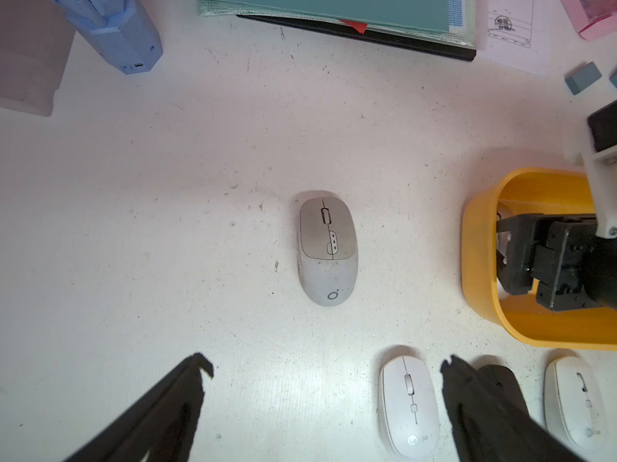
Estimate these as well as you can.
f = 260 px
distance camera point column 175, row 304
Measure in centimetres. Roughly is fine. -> 27 cm
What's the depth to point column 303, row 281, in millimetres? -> 267 mm
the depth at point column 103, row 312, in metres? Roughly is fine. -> 0.27 m
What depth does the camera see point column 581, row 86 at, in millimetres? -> 322 mm
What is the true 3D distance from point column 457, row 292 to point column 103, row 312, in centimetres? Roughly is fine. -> 38 cm
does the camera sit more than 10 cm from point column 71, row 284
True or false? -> true
